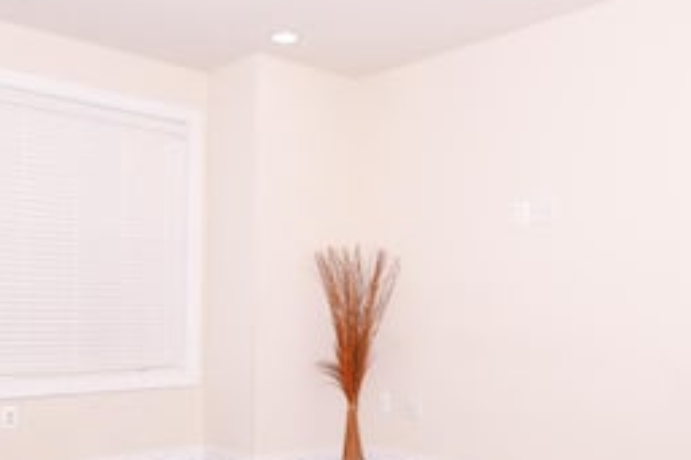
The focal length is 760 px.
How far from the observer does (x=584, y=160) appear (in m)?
4.19

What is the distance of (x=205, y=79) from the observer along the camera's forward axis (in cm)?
539

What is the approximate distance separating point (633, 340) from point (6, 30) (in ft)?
12.5

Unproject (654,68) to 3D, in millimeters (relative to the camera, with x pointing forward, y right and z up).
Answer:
(3937, 1536, 779)

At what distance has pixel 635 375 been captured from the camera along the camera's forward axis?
383cm

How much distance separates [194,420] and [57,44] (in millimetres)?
2521

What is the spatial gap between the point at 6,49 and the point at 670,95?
3.58 meters

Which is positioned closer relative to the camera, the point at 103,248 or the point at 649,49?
the point at 649,49

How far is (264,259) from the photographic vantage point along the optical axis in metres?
4.85

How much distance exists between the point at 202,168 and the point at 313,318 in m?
1.28

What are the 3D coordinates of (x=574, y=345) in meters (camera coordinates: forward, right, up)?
(4.11, 1.24, -0.64)

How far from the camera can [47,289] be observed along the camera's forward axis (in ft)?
14.7

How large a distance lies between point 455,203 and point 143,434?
249 centimetres

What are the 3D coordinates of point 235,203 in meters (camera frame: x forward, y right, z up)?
(5.01, -0.72, 0.15)

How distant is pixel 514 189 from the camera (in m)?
4.53

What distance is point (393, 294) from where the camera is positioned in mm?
5147

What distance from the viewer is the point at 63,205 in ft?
15.1

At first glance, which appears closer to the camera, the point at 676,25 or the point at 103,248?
the point at 676,25

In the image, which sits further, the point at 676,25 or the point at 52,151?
the point at 52,151

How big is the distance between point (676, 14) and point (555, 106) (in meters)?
0.75

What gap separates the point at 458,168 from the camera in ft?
16.0
